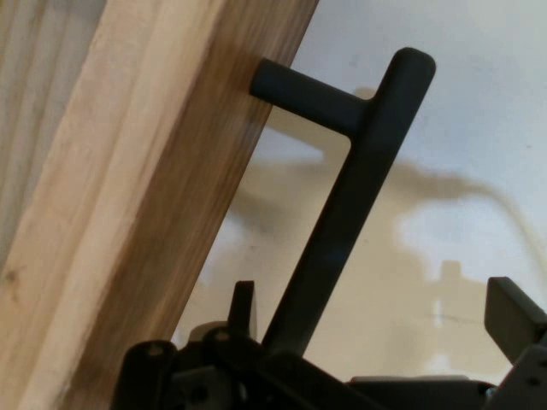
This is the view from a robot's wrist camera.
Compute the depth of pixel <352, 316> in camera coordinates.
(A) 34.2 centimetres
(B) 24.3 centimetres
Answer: B
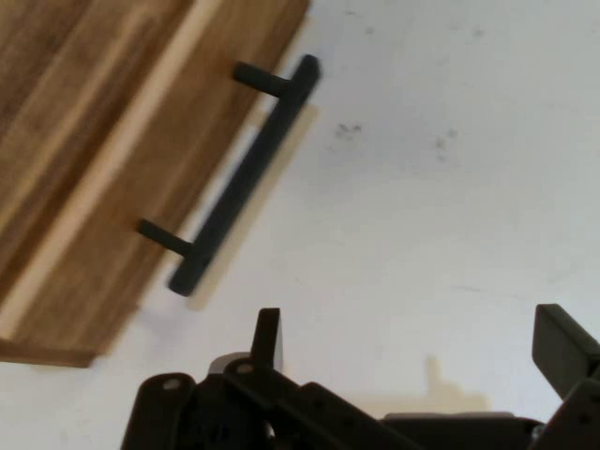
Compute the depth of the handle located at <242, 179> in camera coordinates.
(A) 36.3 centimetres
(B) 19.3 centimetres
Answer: A
